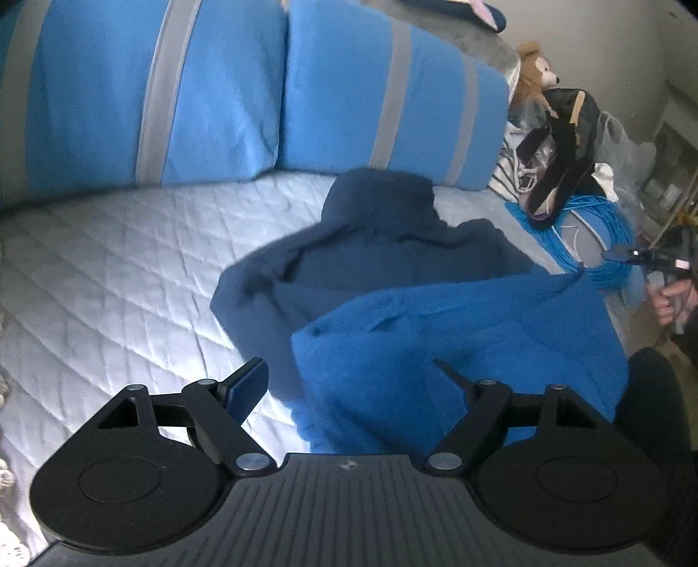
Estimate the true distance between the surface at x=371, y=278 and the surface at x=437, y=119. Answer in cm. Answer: Measured point to point, the surface at x=371, y=278 and the surface at x=437, y=119 are 40.0 cm apart.
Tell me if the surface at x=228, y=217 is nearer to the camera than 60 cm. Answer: yes
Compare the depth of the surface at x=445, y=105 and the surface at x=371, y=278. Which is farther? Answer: Of the pair the surface at x=445, y=105 and the surface at x=371, y=278, the one farther out is the surface at x=445, y=105.
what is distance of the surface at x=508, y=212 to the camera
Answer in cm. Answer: From the lens, the surface at x=508, y=212 is about 73.2 cm away.
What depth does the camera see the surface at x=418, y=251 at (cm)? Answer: The surface at x=418, y=251 has a depth from the camera of 41.3 cm.
